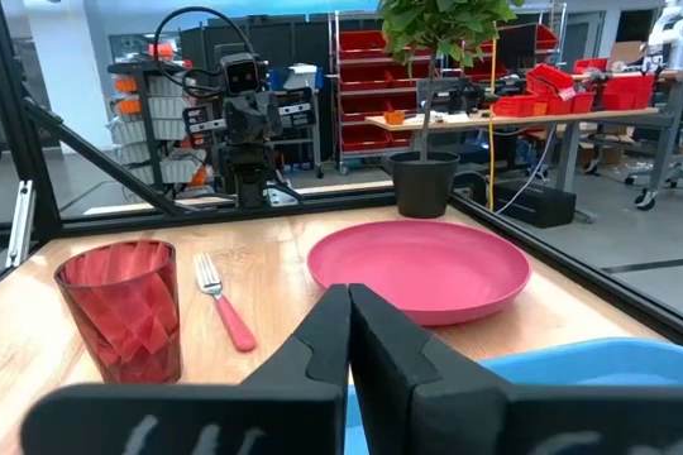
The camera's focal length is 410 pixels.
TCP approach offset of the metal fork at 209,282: 0.357 meters
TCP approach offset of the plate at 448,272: 0.348 meters
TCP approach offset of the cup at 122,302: 0.153 meters
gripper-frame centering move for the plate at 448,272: right by 0.161 meters, down by 0.166 meters
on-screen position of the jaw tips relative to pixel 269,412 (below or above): above
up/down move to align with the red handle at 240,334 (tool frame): down by 0.179 meters
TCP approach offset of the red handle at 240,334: 0.240 meters
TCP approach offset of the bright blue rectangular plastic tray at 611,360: 0.166 meters
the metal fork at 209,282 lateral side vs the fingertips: left
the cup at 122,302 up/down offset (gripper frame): down by 0.092 meters
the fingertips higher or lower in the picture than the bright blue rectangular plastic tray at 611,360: higher
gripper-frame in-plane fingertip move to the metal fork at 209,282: left by 0.131 meters, down by 0.185 meters
